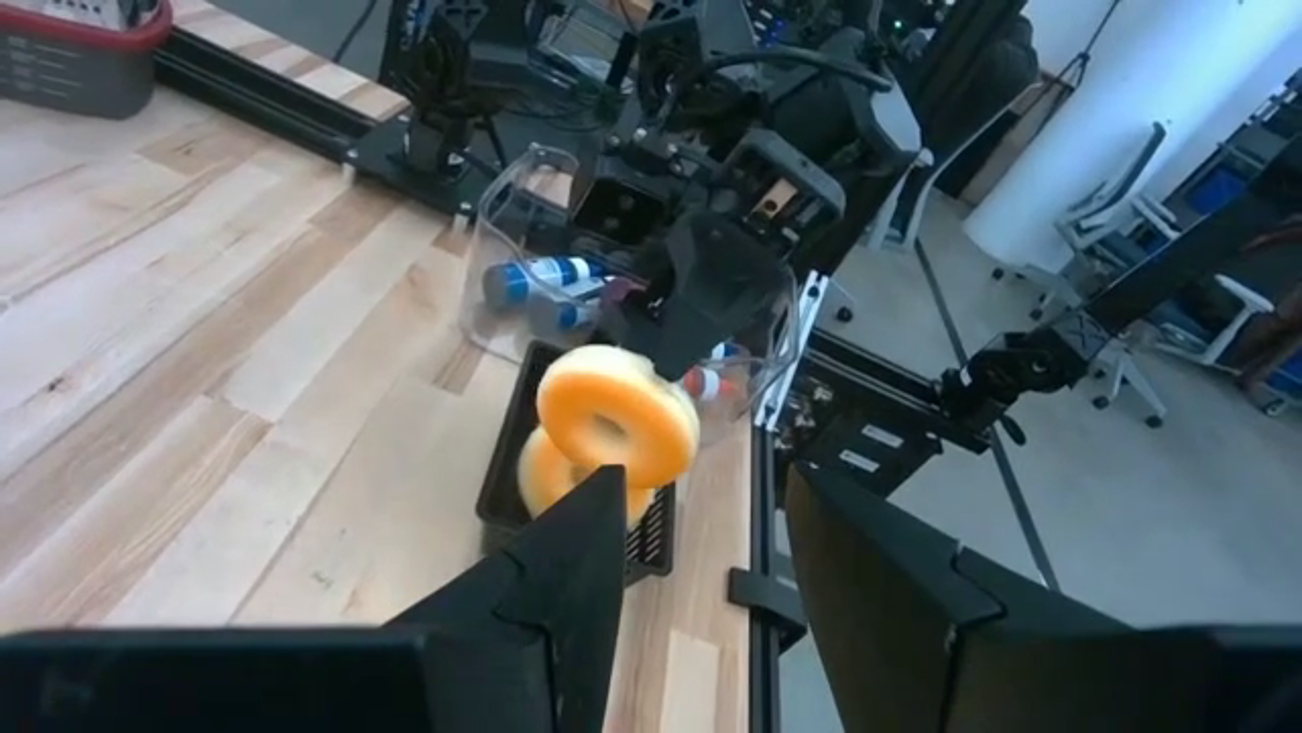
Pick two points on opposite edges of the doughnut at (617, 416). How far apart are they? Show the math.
Real span ≈ 8.2 cm
Edge pixels: (542, 383), (697, 445)
Span in pixels = √((697 − 542)² + (445 − 383)²) = 167 px
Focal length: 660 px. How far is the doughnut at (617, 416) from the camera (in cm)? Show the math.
Depth = focal length × real span / span in pixels = 660 × 8.2 / 167 = 32.4 cm
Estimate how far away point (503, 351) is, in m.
0.52
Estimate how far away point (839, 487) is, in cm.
9.4
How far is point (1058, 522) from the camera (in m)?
2.38
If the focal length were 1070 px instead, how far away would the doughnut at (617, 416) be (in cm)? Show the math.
Depth = focal length × real span / span in pixels = 1070 × 8.2 / 167 = 52.5 cm
